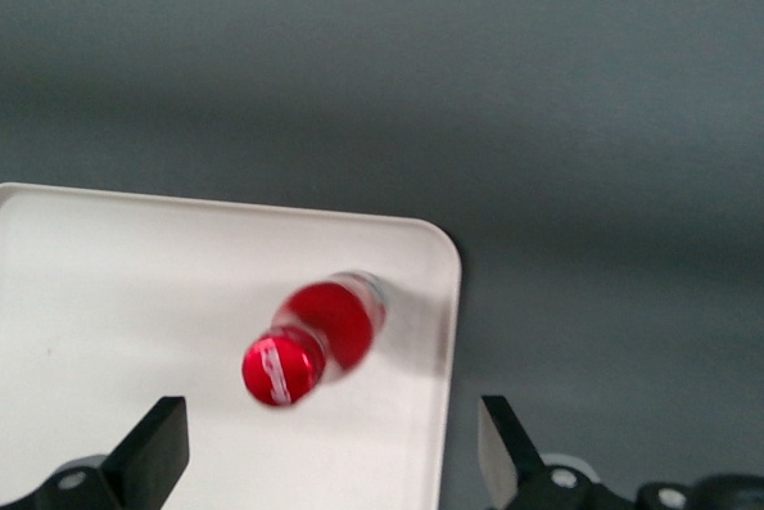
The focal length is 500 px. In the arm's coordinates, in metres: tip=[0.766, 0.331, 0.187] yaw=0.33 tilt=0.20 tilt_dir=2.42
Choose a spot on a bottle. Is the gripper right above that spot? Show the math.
Bottle: at (325, 325)
Spot straight below the gripper: (358, 353)
Offset right in the image ≈ -0.013 m
Offset up in the image ≈ 0.016 m
Image right, in the arm's axes = (cos(yaw), sin(yaw)) = (cos(0.33), sin(0.33)) = (0.946, 0.324)
Image up, in the arm's axes = (-sin(yaw), cos(yaw)) = (-0.324, 0.946)
Move = offset right × image right + offset up × image up = -0.013 × (0.946, 0.324) + 0.016 × (-0.324, 0.946) = (-0.017, 0.011) m
New position = tip + move = (0.766, 0.331) + (-0.017, 0.011) = (0.749, 0.342) m
Distance to move = √((-0.017)² + 0.011²) = 0.02025 m
Lined up (within 0.02 m)? 0.02025 ≥ 0.02, so no
